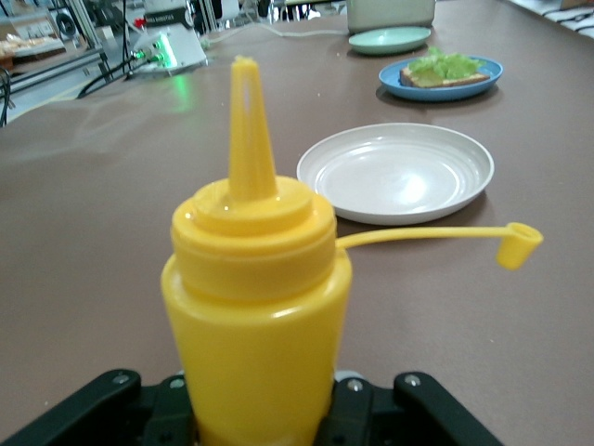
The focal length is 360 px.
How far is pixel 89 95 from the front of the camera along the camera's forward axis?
902 mm

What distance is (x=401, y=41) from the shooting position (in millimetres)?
897

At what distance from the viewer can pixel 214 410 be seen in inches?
3.48

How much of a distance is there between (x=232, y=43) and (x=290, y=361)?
1.345 meters

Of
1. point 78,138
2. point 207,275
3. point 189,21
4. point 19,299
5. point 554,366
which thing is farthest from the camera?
point 189,21

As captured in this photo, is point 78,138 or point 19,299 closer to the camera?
point 19,299

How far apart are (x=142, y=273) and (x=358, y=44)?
2.697 ft

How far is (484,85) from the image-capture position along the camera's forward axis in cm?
54.0

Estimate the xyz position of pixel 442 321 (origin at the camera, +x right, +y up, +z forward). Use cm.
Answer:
(9.7, -6.6, 24.3)

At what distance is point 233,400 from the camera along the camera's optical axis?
0.085 metres

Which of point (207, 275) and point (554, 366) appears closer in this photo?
point (207, 275)

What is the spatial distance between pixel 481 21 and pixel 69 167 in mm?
1077

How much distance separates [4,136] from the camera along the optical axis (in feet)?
2.338

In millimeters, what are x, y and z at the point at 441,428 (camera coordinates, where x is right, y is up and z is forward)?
(34, -48, 84)

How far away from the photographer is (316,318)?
78mm

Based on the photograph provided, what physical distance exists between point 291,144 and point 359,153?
11.2cm

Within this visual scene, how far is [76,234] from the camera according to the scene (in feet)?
1.292

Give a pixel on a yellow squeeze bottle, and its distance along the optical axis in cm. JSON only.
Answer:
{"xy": [255, 317], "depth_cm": 7.3}
